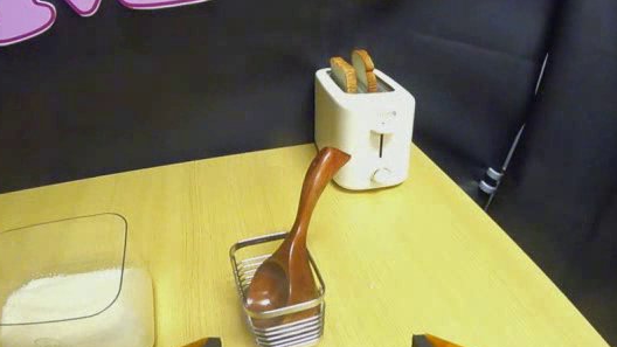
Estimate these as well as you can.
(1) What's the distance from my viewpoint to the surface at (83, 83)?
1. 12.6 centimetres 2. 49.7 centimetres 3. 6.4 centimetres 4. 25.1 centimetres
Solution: 2. 49.7 centimetres
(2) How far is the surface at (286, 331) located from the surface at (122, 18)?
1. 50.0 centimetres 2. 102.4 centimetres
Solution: 1. 50.0 centimetres
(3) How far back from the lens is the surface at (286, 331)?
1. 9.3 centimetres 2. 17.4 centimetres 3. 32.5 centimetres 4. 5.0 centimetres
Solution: 3. 32.5 centimetres
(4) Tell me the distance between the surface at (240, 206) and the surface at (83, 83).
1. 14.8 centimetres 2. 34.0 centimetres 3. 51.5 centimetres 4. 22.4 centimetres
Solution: 2. 34.0 centimetres
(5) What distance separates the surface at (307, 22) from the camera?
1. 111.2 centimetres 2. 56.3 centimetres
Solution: 2. 56.3 centimetres
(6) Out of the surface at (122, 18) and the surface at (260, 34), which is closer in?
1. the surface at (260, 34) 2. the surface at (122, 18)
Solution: 2. the surface at (122, 18)
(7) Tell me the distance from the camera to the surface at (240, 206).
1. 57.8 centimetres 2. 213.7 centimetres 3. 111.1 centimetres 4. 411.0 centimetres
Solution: 1. 57.8 centimetres
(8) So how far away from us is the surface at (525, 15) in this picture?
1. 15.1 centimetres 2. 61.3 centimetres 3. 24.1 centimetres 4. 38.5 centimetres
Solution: 2. 61.3 centimetres
